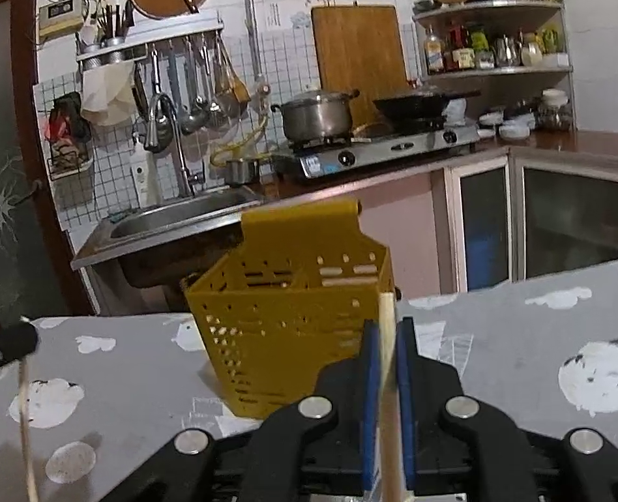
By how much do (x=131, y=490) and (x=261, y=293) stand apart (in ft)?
0.735

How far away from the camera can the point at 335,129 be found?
1.301 meters

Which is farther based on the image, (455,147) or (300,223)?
(455,147)

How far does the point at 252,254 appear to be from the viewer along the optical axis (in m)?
0.356

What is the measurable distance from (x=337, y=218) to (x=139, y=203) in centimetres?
136.5

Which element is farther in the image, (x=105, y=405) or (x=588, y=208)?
(x=588, y=208)

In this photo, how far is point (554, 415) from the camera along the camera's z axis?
0.247 meters

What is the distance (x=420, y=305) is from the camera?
1.460 ft

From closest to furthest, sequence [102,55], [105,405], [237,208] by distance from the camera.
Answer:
[105,405] < [237,208] < [102,55]

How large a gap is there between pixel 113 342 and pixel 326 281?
0.343 meters

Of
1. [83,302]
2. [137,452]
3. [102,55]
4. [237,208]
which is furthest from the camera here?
[83,302]

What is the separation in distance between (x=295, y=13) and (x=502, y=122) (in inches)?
43.29

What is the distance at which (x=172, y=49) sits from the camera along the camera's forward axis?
133.7cm

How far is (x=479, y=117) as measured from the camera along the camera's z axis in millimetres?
1837

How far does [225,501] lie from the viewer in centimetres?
6.5

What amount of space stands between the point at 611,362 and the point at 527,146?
1242 millimetres

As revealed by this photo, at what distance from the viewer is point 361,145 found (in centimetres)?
126.0

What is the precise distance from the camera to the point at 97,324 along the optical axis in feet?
1.805

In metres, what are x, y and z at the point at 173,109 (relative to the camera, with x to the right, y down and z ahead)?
(-0.504, -0.490, 1.324)

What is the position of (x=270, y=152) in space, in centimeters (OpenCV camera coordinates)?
(-15.9, -38.6, 156.8)

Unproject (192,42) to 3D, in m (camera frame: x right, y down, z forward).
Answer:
(-0.482, -0.782, 1.358)

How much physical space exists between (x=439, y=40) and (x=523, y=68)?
0.448 m

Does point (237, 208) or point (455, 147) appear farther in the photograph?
point (455, 147)
